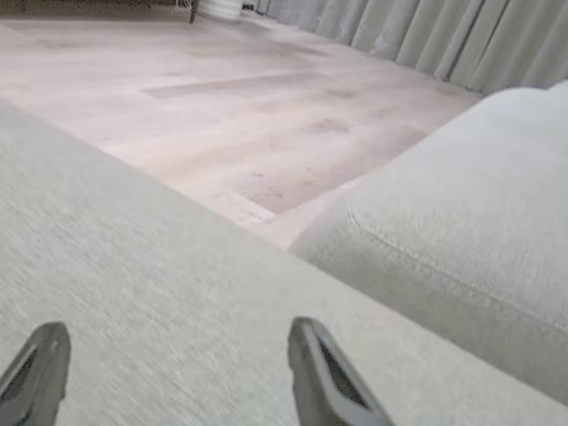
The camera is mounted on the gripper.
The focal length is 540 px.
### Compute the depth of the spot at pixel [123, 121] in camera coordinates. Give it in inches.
57.5 inches.

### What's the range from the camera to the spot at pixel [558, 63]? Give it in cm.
324.4 centimetres.

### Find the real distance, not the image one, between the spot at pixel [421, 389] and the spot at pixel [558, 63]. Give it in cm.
341.0 centimetres.

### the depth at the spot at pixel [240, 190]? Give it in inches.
50.9 inches.

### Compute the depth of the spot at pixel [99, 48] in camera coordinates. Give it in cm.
202.0 centimetres.

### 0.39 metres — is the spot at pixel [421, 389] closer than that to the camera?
Yes.

